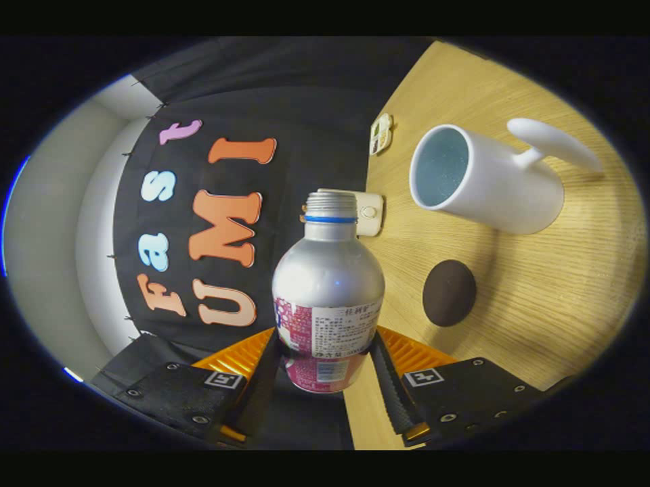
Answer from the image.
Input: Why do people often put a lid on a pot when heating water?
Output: A lid keeps the heat in, so the water boils sooner.
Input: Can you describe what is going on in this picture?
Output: A gripper with orange and black fingers holds a metal bottle near a wooden table with a white mug on it, with colourful letters on a black cloth behind.
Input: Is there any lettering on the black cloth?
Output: Yes, there is.
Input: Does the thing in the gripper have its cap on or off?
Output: Its cap is off, leaving the screw thread at the top showing.
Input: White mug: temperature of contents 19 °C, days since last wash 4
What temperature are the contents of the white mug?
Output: 19 °C
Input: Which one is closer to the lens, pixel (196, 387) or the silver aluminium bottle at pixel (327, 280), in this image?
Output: pixel (196, 387)
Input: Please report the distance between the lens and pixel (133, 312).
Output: 85.4 cm
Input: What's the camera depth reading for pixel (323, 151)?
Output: 73.4 cm
